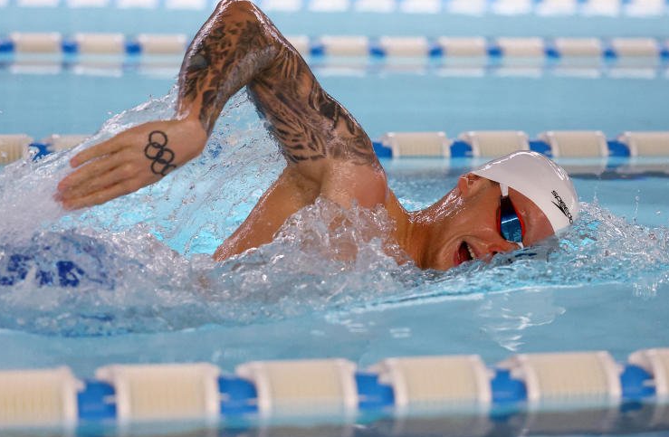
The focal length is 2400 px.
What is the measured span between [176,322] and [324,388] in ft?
2.43

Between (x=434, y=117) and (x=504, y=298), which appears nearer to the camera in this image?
(x=504, y=298)

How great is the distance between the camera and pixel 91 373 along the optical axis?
4.31m

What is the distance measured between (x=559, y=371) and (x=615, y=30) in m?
13.3

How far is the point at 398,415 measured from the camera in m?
4.15

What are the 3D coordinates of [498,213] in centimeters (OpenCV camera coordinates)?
(36, -1, 524)

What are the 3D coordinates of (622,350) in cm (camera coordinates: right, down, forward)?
(59, 27, 493)

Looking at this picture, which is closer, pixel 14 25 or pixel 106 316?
pixel 106 316

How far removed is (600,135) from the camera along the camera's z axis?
9.34 metres

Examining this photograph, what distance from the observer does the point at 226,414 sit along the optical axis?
4.05 meters

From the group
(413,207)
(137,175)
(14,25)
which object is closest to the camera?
(137,175)

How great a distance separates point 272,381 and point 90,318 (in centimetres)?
74

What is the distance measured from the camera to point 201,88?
162 inches

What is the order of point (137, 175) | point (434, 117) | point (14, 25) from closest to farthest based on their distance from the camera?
point (137, 175)
point (434, 117)
point (14, 25)

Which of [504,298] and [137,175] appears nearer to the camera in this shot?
[137,175]

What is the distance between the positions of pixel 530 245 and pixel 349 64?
27.9 feet

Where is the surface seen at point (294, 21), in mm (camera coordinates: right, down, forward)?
(-286, -1415, 17232)

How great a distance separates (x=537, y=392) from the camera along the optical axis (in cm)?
427

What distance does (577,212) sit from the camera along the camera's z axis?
17.8 feet

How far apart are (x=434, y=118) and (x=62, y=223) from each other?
4.90 m

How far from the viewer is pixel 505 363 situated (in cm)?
442

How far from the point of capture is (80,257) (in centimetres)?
491

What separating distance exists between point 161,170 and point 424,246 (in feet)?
5.11
